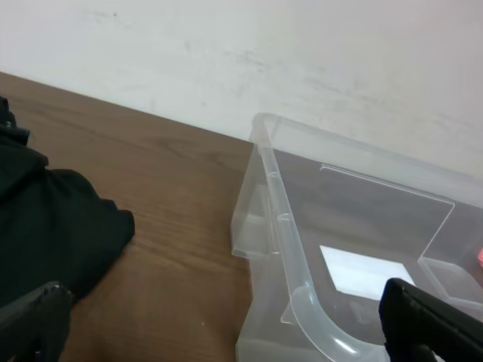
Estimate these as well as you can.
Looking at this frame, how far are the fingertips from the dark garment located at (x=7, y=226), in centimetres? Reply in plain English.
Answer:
Something like 21.5 cm.
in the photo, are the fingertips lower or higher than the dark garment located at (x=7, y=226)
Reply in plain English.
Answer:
The fingertips are lower in the photo.
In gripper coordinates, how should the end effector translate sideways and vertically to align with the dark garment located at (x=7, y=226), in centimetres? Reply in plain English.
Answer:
Move the gripper 15.7 cm to the left and 6.5 cm down.
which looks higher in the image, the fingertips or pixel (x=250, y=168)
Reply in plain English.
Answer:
Pixel (x=250, y=168) is higher in the image.
